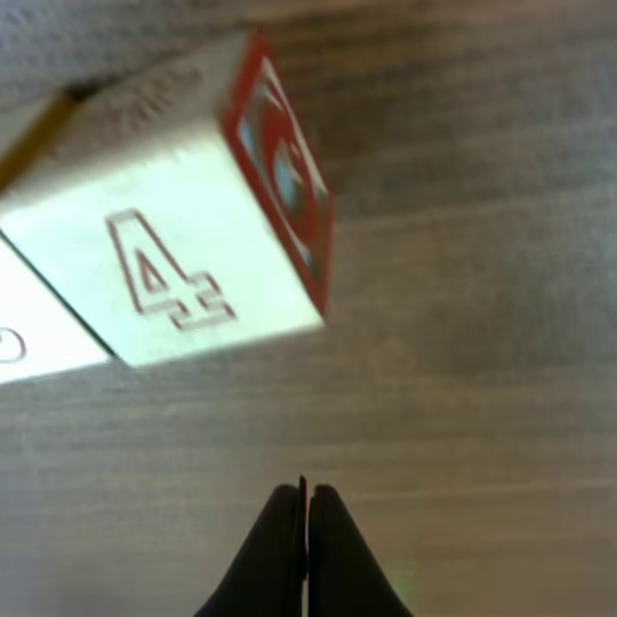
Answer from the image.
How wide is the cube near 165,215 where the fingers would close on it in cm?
Approximately 3.9 centimetres.
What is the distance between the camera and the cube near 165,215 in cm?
That's 6.0 centimetres.
